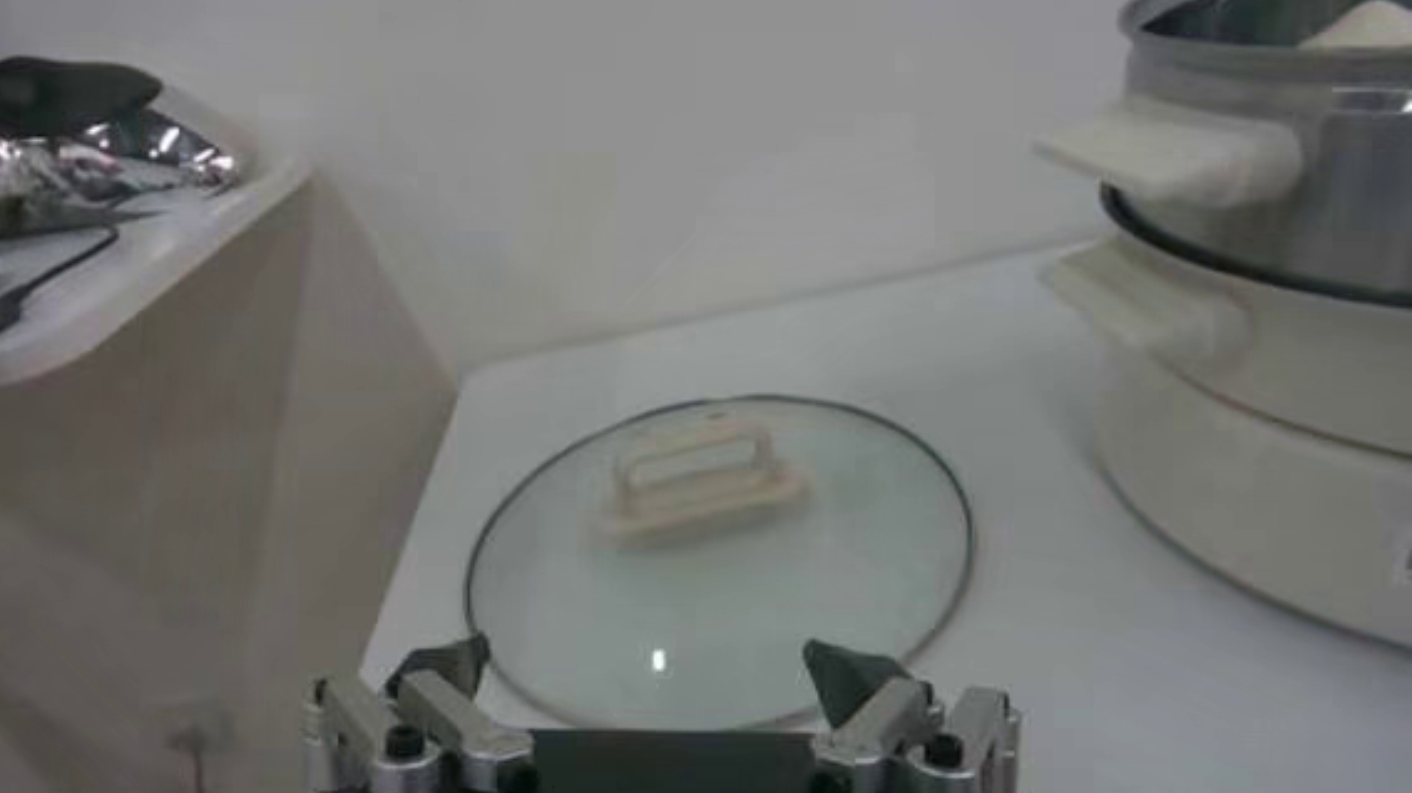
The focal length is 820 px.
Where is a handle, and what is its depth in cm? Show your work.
Position in the image: (1172, 152)
Endpoints: (1063, 132), (1299, 178)
Size in the image = sqrt((1299 - 1063)^2 + (178 - 132)^2) = 240 px
True size: about 7.9 cm
Distance = focal length * true size / size in the image = 820 * 7.9 / 240 = 27.0 cm
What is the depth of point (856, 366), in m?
0.583
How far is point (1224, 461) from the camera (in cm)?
32.9
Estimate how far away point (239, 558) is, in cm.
87.3
